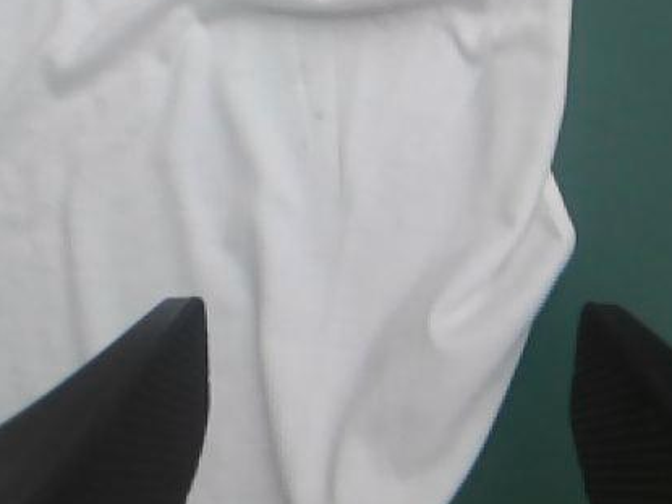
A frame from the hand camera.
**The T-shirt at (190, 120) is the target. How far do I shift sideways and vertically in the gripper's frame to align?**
left: 3.5 inches, down: 1.7 inches

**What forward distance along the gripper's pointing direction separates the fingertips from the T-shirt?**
9.5 inches

